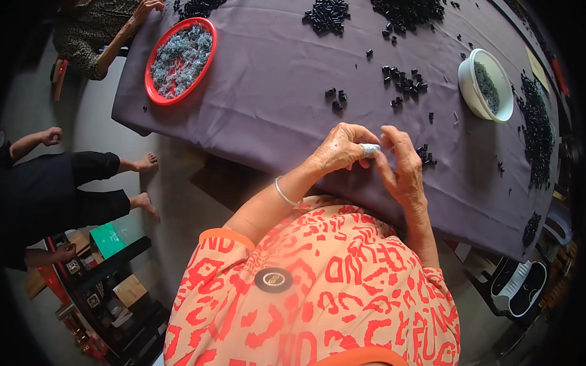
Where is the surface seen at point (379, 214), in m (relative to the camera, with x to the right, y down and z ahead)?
(0.179, 0.063, 0.366)

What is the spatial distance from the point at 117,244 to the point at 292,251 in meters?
1.907

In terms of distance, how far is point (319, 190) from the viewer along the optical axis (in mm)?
364

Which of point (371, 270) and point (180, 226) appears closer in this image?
point (371, 270)

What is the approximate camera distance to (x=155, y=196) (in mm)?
1043

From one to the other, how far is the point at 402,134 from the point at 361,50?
0.197 metres

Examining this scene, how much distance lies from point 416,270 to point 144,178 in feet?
4.701

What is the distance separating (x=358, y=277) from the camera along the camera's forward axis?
0.190 metres

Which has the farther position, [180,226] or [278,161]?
[180,226]

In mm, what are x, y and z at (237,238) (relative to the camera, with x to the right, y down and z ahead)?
(-77, 77, 255)

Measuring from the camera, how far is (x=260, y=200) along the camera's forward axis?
11.27 inches

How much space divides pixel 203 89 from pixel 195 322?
1.401 ft

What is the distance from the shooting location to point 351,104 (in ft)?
1.077

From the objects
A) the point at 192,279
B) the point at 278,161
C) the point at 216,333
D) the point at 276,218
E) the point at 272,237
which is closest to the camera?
the point at 216,333

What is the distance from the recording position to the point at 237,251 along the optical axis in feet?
0.773

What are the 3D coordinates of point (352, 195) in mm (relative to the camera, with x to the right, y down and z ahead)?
(112, 24, 352)

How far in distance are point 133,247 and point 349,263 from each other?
1.826 meters

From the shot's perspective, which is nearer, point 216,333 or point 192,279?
point 216,333

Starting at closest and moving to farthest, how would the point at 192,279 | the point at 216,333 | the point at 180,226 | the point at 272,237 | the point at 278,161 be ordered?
1. the point at 216,333
2. the point at 192,279
3. the point at 272,237
4. the point at 278,161
5. the point at 180,226

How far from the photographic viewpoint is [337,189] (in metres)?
0.357

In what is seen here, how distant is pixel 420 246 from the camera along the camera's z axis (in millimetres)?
275

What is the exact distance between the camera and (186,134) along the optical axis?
386 mm

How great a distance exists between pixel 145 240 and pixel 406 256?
65.19 inches
